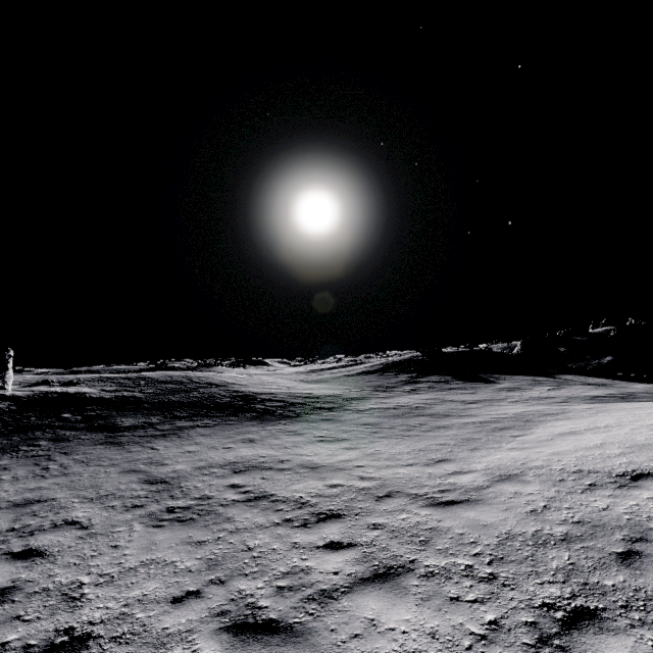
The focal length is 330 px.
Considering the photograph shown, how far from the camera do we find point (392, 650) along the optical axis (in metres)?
3.33

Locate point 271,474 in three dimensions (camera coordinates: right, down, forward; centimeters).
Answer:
(-156, 424, 932)

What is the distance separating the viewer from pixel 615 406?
13070 millimetres

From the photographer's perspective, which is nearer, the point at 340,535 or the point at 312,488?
the point at 340,535

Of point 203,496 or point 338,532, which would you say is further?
point 203,496

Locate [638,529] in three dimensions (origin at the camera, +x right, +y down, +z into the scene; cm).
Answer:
(433, 282, 454)

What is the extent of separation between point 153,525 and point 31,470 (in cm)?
738

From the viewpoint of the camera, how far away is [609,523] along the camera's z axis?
4.76m

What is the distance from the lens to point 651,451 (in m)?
7.07

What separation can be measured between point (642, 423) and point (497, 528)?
7265mm

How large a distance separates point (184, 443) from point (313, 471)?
6574 mm

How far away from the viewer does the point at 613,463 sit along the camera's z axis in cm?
686

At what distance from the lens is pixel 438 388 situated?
77.2 ft

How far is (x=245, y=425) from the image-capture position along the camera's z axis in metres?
15.4

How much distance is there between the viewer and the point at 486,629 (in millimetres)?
3438

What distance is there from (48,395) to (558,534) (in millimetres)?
26168

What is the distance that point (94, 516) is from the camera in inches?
291

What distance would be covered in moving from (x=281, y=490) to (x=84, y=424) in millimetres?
13346

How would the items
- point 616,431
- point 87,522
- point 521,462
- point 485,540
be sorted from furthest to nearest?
point 616,431 → point 521,462 → point 87,522 → point 485,540

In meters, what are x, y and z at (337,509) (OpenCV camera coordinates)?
(0.23, 3.86, 6.88)

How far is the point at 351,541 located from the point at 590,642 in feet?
10.9

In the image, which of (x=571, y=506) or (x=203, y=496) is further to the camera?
(x=203, y=496)

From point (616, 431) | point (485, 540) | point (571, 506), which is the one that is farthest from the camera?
point (616, 431)
